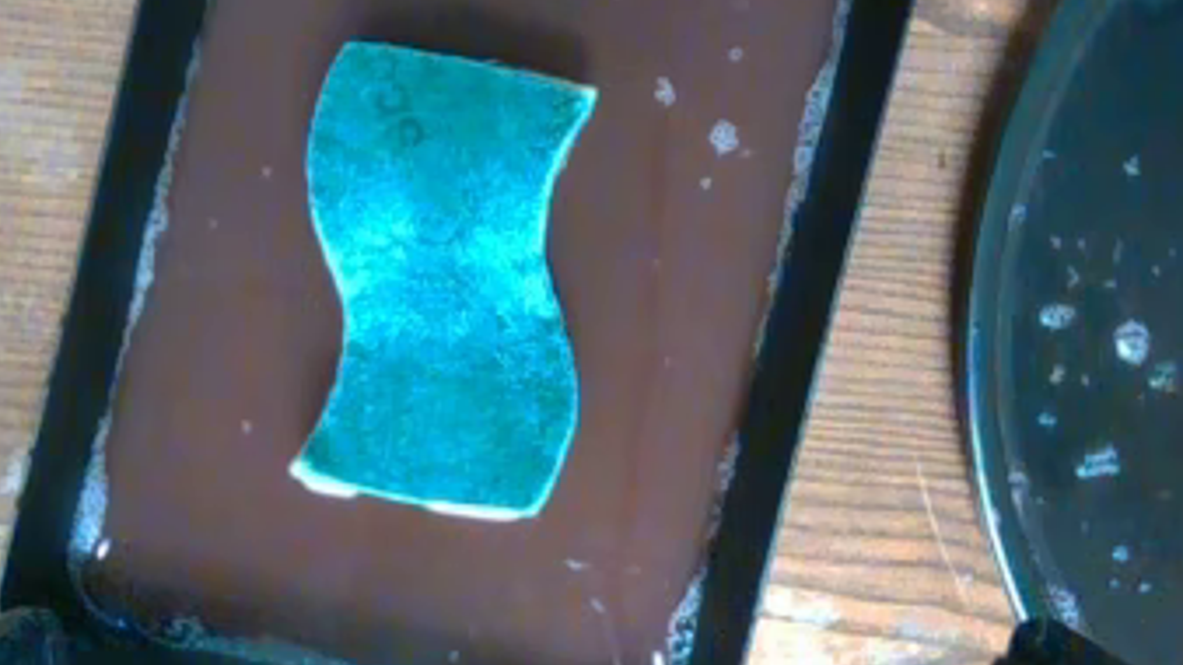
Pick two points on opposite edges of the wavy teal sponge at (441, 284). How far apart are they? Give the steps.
True span ≈ 11.6 cm
Edges: (432, 509), (452, 58)
Apparent span = √((452 − 432)² + (509 − 58)²) = 451 px
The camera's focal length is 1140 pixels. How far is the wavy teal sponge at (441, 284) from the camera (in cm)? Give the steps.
Depth = focal length × true span ÷ apparent span = 1140 × 11.6 ÷ 451 = 29.3 cm
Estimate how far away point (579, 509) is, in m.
0.323
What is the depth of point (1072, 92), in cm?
32.5
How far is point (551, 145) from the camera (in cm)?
29.4
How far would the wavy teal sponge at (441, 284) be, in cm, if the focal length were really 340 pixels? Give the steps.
Depth = focal length × true span ÷ apparent span = 340 × 11.6 ÷ 451 = 8.7 cm
